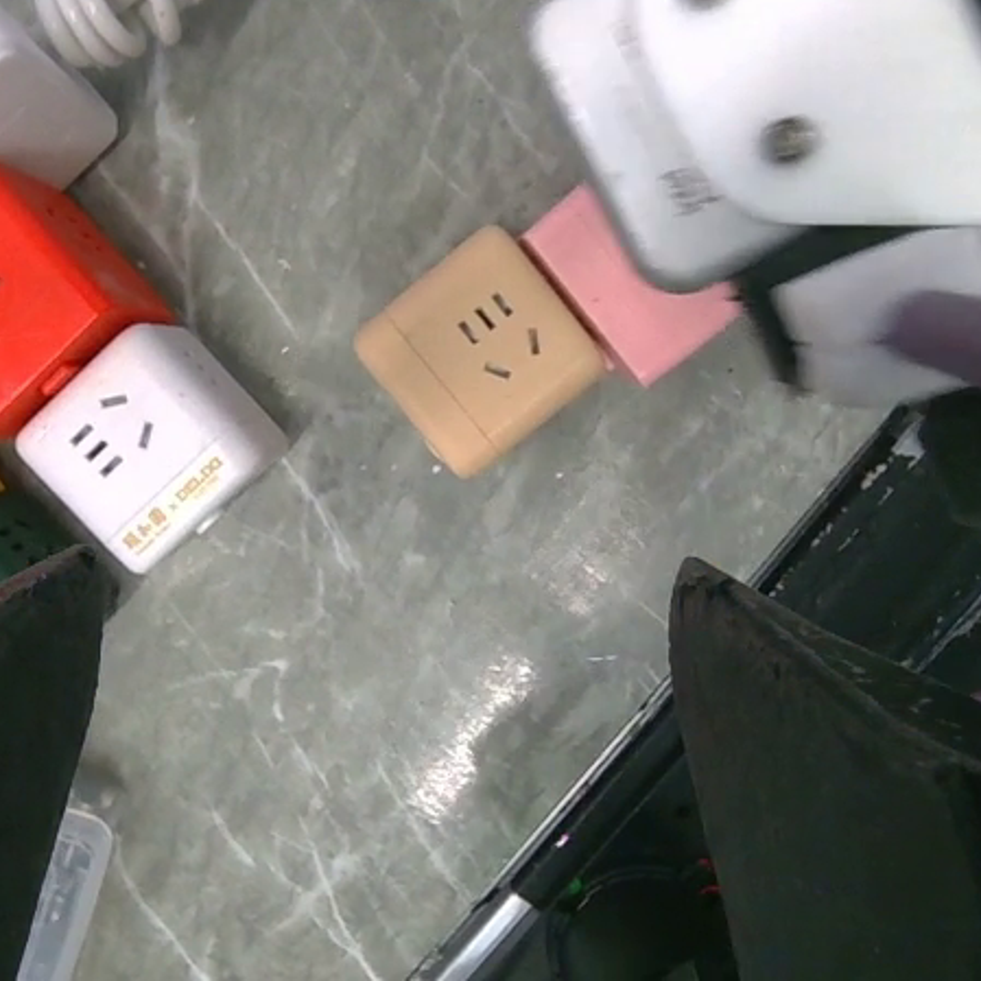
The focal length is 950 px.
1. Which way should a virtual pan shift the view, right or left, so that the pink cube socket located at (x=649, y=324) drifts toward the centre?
right
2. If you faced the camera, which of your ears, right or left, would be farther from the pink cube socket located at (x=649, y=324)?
right
